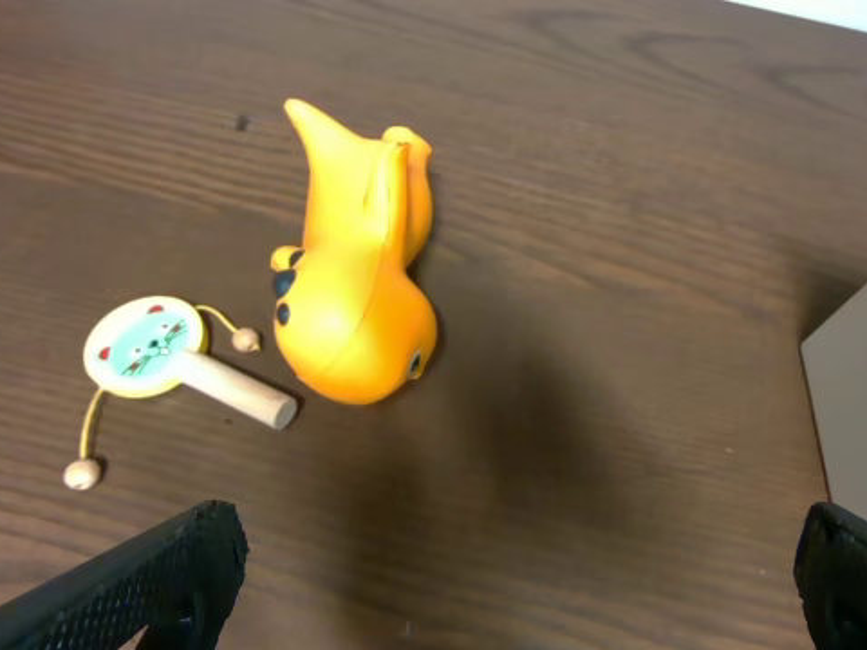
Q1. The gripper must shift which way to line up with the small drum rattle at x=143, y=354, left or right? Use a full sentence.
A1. In this image, the small drum rattle at x=143, y=354 sits on the gripper's left.

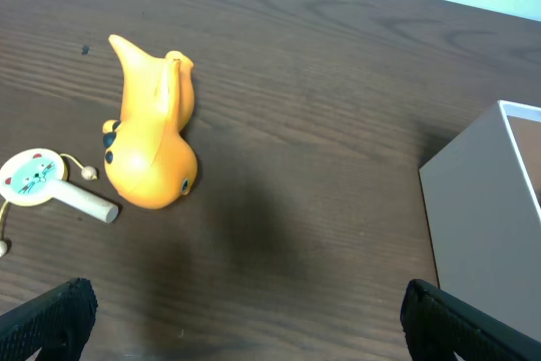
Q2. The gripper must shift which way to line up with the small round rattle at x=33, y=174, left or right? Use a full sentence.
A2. In this image, the small round rattle at x=33, y=174 sits on the gripper's left.

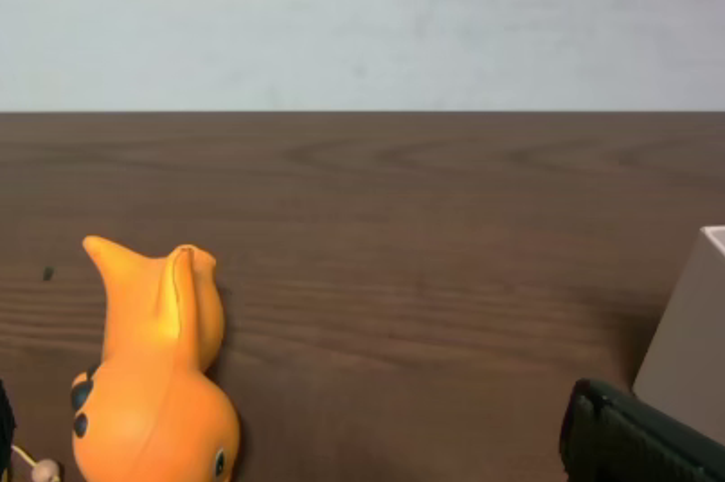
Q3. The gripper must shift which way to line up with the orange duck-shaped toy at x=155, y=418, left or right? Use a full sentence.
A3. In this image, the orange duck-shaped toy at x=155, y=418 sits on the gripper's left.

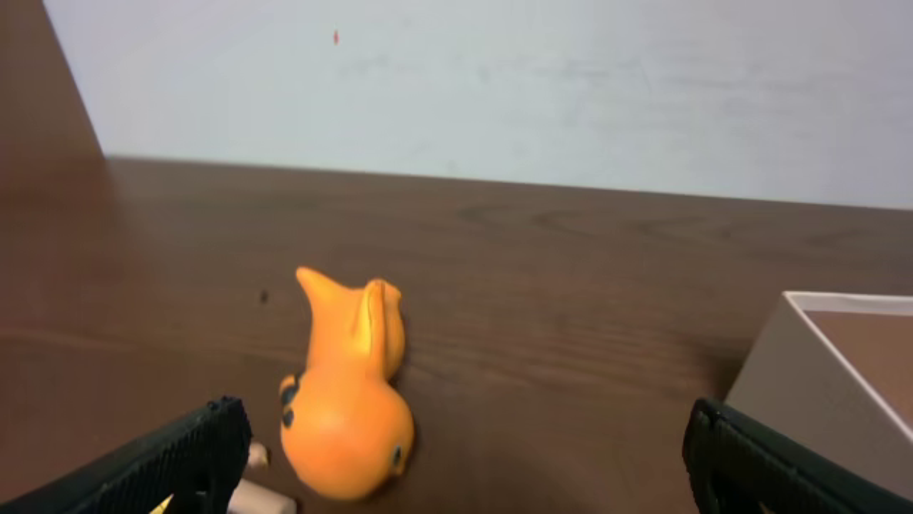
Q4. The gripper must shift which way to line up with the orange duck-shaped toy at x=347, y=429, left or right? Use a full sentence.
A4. In this image, the orange duck-shaped toy at x=347, y=429 sits on the gripper's left.

